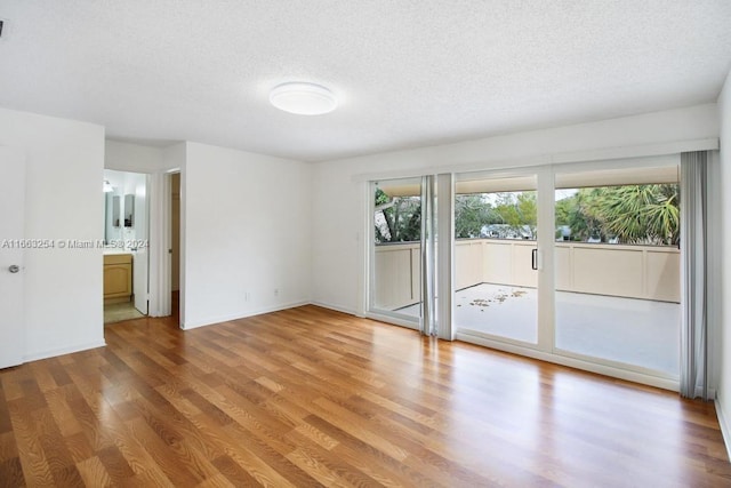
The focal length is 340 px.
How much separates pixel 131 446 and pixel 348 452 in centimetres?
138

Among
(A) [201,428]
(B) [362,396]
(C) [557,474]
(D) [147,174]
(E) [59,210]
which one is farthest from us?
(D) [147,174]

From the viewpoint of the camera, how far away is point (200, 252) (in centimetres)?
473

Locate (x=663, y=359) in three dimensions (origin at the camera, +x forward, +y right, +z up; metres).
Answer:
(3.19, 2.77, -1.07)

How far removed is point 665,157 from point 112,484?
473cm

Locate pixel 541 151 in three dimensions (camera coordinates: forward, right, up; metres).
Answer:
(3.69, 1.90, 1.00)

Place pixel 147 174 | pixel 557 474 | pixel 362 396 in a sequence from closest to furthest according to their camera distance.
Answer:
pixel 557 474
pixel 362 396
pixel 147 174

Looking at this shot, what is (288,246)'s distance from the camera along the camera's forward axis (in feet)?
19.4

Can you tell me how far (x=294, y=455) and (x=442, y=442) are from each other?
0.95 m

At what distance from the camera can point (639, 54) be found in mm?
2098

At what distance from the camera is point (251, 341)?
420cm

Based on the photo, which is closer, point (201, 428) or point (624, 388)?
point (201, 428)

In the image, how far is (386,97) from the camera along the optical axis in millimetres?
2896

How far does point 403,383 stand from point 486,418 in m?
0.79

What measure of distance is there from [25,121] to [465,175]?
188 inches

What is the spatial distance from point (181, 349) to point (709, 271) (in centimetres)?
516

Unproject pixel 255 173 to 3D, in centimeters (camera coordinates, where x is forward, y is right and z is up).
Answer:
(536, -173, 111)

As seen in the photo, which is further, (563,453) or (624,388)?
(624,388)

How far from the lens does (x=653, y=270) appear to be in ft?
10.7

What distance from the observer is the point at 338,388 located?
3004mm

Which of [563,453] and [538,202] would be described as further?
[538,202]

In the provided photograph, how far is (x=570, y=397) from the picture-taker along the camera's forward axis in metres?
2.88

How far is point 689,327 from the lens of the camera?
2922 millimetres
